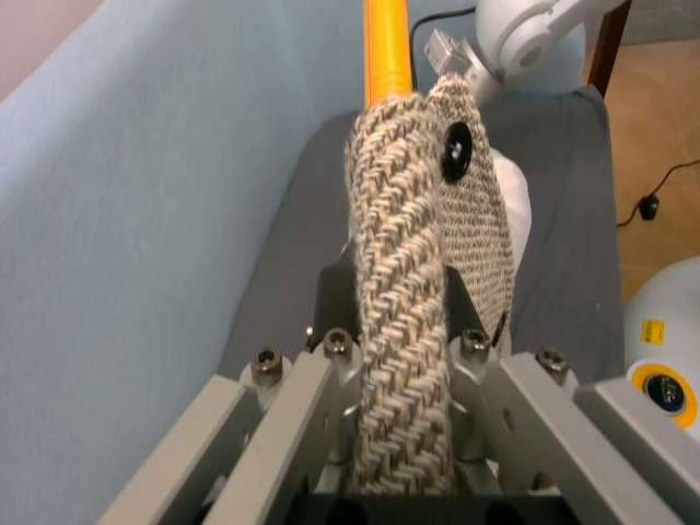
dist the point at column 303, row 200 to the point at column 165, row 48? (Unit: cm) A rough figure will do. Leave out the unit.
31
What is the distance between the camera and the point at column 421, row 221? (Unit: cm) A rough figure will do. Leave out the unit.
10
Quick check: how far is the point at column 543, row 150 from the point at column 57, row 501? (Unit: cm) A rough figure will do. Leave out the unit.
80
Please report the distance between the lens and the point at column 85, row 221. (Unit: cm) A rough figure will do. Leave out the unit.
44
